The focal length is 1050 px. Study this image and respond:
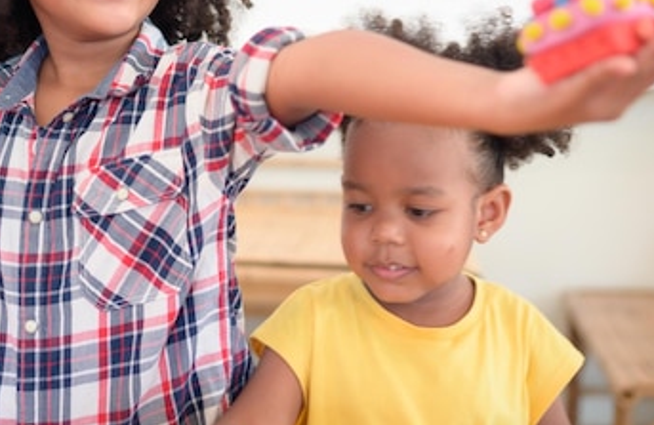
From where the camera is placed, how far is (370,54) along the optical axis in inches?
26.2

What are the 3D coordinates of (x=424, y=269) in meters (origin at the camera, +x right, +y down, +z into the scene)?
(0.09, 0.05, 1.00)

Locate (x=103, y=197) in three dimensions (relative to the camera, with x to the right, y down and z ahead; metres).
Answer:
(-0.20, -0.01, 0.93)

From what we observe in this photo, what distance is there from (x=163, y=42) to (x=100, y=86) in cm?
9

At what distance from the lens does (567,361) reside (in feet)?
3.44

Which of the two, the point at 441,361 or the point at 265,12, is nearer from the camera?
the point at 441,361

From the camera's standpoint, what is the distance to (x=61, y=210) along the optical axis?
95 centimetres

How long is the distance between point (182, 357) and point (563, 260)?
2866 millimetres

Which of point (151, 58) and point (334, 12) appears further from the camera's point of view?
point (334, 12)

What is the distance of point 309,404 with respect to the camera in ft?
3.32

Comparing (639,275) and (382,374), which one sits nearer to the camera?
(382,374)

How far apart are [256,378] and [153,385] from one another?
10cm

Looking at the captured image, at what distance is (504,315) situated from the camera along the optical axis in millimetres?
1063

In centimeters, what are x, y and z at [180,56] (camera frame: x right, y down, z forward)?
(-14, -14, 95)

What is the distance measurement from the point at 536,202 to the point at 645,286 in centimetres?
47

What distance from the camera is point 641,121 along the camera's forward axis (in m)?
3.59

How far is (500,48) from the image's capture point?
1.07 meters

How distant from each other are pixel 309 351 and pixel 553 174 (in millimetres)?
2734

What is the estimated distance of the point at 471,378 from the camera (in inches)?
39.9

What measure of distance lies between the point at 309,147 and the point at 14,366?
0.37 m

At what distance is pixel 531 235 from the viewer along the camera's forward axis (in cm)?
366
